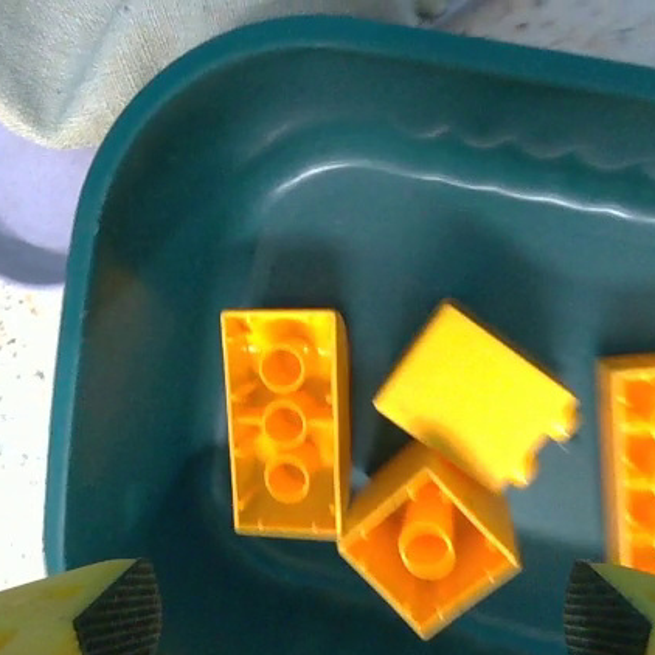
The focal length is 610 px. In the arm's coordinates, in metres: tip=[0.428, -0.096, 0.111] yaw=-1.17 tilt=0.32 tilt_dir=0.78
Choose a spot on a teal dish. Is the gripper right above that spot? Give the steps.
Teal dish: pixel (371, 171)
Going straight down, the gripper lands at: (393, 455)
Offset right in the picture ≈ -0.008 m
Offset up in the picture ≈ 0.075 m
Picture right, in the arm's axes = (cos(yaw), sin(yaw)) = (cos(-1.17), sin(-1.17)) = (0.390, -0.921)
Picture up, in the arm's axes = (-sin(yaw), cos(yaw)) = (0.921, 0.390)
Move = offset right × picture right + offset up × picture up = -0.008 × (0.390, -0.921) + 0.075 × (0.921, 0.390) = (0.066, 0.037) m
New position = tip + move = (0.428, -0.096) + (0.066, 0.037) = (0.494, -0.059) m
Length of the move = √(0.066² + 0.037²) = 0.076 m
Lined up (within 0.02 m)? 0.076 ≥ 0.02, so no
